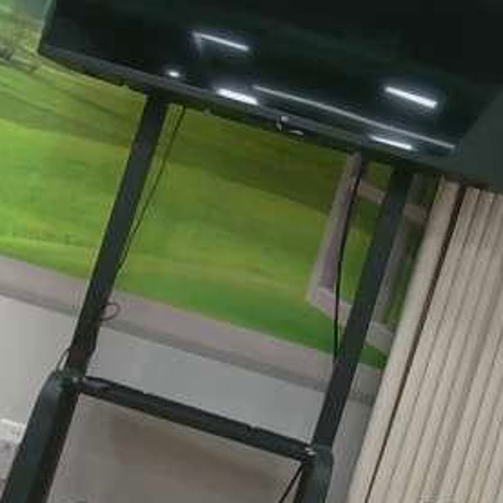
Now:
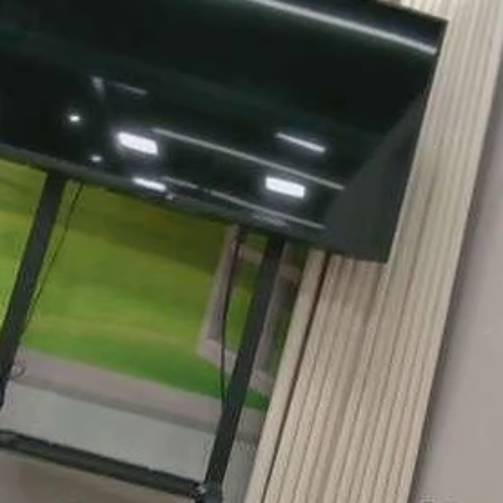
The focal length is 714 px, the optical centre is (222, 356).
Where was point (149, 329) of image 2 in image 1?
[255, 273]
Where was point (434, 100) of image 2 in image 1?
out of view
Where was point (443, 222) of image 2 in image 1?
out of view
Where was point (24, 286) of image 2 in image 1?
[120, 220]
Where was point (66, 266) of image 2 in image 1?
[165, 201]
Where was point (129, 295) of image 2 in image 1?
[233, 234]
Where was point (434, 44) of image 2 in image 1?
out of view
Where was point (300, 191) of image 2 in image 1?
[436, 111]
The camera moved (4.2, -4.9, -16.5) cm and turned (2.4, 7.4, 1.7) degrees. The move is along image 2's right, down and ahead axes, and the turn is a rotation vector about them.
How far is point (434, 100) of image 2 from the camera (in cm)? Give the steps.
In image 1: out of view, so can't triangulate
Depth by eye ≈ 172.0 cm
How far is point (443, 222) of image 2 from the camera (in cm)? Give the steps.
In image 1: out of view, so can't triangulate
Depth by eye ≈ 169.1 cm
